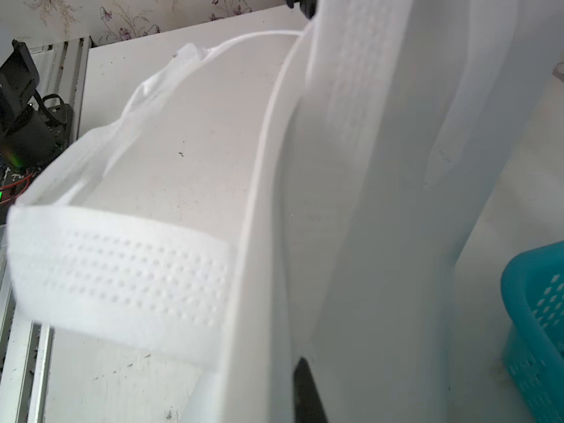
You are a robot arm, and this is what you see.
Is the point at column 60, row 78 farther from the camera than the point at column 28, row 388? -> yes
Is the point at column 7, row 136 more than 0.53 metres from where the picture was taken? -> no
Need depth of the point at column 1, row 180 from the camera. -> 0.419 metres
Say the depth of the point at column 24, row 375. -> 0.316 metres
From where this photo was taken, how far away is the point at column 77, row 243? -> 0.065 metres
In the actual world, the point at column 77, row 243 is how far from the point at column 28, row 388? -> 0.346 metres
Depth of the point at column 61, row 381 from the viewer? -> 0.311 metres
